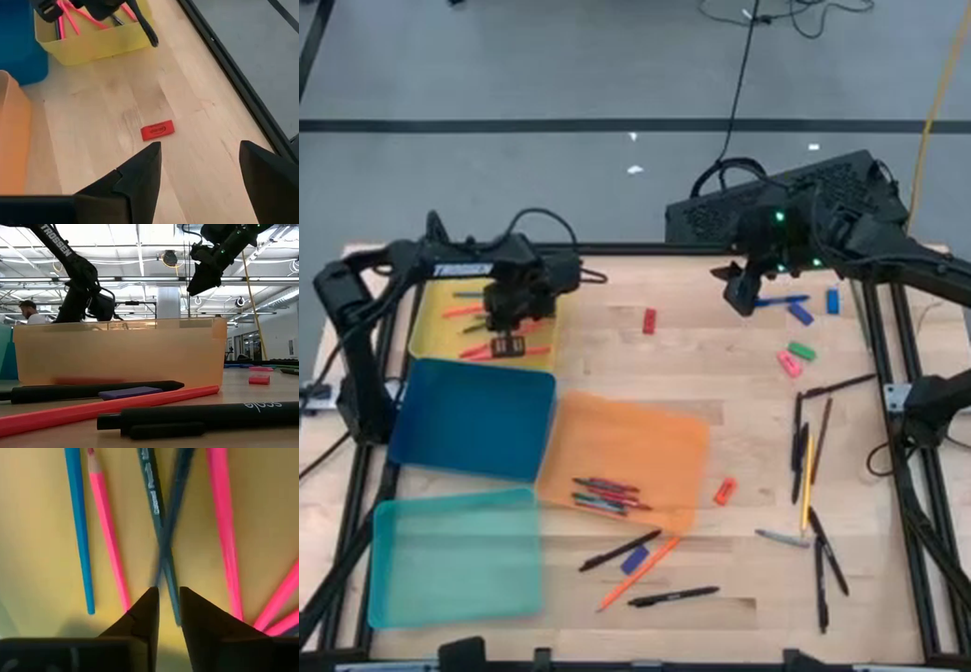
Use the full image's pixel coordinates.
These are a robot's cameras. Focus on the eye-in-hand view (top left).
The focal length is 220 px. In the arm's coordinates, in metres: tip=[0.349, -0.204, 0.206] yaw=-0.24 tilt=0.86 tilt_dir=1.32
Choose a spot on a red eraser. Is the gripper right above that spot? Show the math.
Red eraser: pixel (157, 130)
Going straight down, the gripper lands at: (185, 202)
Error right in the image ~ -0.042 m
Error up in the image ~ 0.102 m
Image right, in the arm's axes = (cos(yaw), sin(yaw)) = (cos(-0.24), sin(-0.24)) = (0.971, -0.238)
Image up, in the arm's axes = (-sin(yaw), cos(yaw)) = (0.238, 0.971)
Move = error right * image right + error up * image up = -0.042 * (0.971, -0.238) + 0.102 * (0.238, 0.971) = (-0.017, 0.109) m
Goal = tip + move = (0.349, -0.204) + (-0.017, 0.109) = (0.332, -0.095) m
Distance to move = sqrt((-0.017)**2 + 0.109**2) = 0.110 m
Lined up (within 0.02 m)? 0.110 >= 0.02, so no
